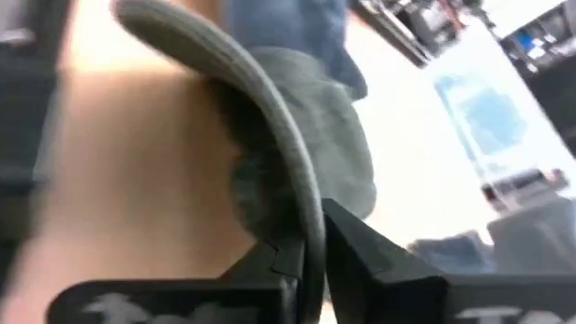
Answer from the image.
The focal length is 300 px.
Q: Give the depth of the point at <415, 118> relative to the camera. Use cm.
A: about 47.8 centimeters
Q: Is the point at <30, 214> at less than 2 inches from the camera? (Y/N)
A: N
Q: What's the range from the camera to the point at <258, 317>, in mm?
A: about 35 millimeters
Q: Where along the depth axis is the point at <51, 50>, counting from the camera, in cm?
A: about 14.8 centimeters
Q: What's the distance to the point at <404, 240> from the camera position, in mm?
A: about 292 millimeters
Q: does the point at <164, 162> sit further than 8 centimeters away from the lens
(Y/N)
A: Y
